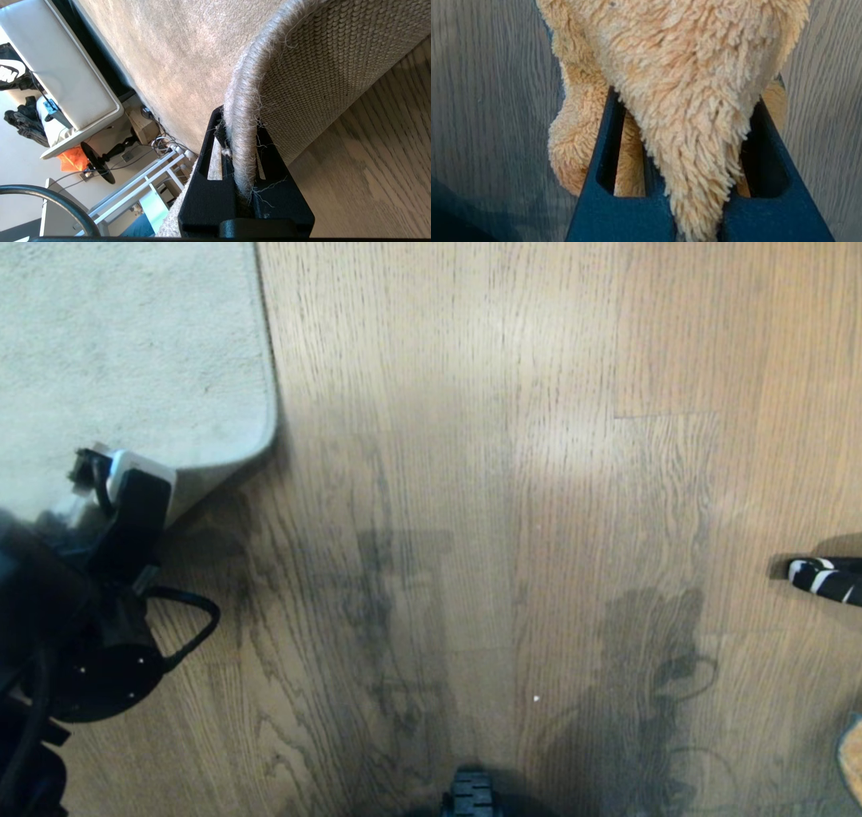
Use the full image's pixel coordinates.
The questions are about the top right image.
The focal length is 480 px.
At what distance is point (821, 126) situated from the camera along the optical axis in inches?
18.20

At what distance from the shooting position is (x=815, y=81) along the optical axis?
1.430 ft

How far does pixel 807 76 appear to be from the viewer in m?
0.434

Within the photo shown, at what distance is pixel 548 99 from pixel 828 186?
11.67 inches

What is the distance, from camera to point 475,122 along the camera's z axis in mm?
464

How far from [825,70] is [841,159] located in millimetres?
103

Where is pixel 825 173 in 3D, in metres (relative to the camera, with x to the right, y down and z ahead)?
(0.180, 0.052, 0.492)

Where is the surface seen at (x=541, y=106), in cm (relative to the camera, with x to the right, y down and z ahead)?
(-10.1, -1.4, 45.7)

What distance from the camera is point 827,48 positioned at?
41.8 cm

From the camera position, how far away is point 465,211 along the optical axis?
525 millimetres

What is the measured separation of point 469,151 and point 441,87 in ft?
0.246

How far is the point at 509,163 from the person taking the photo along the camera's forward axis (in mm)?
490

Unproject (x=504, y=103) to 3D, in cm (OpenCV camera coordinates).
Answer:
(-13.6, -1.7, 45.4)

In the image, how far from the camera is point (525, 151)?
482 mm

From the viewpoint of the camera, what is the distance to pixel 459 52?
0.423 meters
